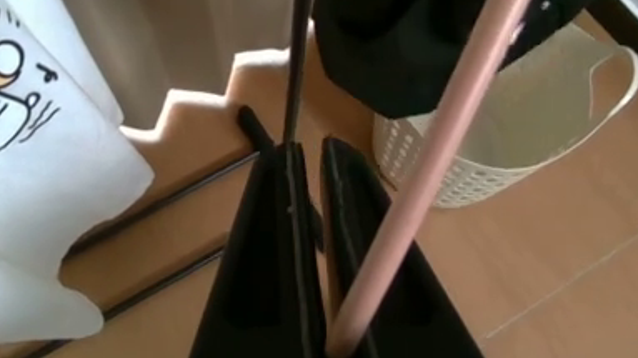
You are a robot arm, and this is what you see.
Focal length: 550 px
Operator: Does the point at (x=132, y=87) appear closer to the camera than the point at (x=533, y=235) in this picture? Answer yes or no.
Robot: Yes.
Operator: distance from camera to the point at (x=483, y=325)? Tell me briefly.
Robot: Roughly 1.174 meters.
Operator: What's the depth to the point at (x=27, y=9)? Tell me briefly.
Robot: Close to 0.563 meters.
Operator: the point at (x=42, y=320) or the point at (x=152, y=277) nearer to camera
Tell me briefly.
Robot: Should be the point at (x=42, y=320).
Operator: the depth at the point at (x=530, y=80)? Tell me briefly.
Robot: Somewhere near 1.209 meters.
